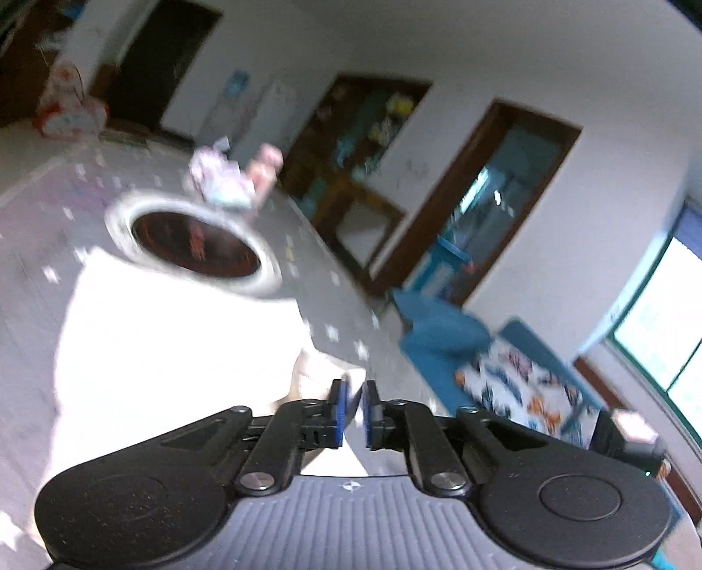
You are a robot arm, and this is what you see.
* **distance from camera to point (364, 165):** 2.8 m
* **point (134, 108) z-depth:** 2.9 m
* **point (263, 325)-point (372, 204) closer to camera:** point (263, 325)
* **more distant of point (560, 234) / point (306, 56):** point (306, 56)
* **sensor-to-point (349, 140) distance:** 3.7 m
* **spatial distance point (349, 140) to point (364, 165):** 1.2 m
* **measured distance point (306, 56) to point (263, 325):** 4.9 m
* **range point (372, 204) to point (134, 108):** 3.6 m
